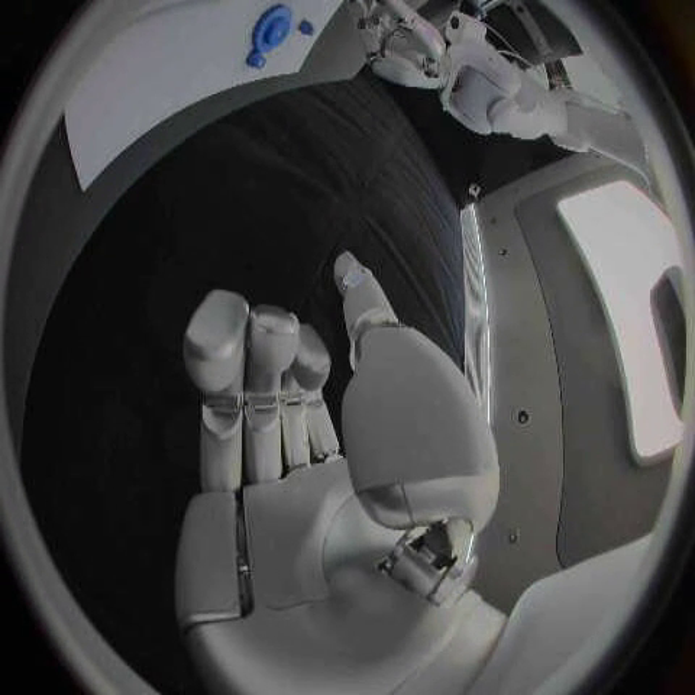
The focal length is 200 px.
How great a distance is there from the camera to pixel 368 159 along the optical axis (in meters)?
1.029

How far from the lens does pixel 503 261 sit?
1.758 meters

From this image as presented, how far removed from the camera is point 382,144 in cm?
120.1

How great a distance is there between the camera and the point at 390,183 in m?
1.160

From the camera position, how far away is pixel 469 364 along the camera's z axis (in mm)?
1562
